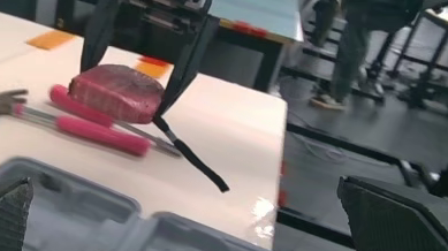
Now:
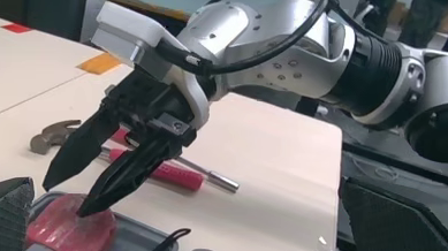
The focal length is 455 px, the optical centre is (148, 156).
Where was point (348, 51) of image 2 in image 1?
moved
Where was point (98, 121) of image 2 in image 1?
moved
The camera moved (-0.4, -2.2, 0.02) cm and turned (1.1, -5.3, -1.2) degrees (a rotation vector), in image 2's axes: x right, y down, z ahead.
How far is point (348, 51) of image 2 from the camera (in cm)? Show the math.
Match in image 1: it moved, so can't triangulate
Depth: about 33.0 cm
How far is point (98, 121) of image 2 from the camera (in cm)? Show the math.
Match in image 1: it moved, so can't triangulate
Depth: about 34.3 cm
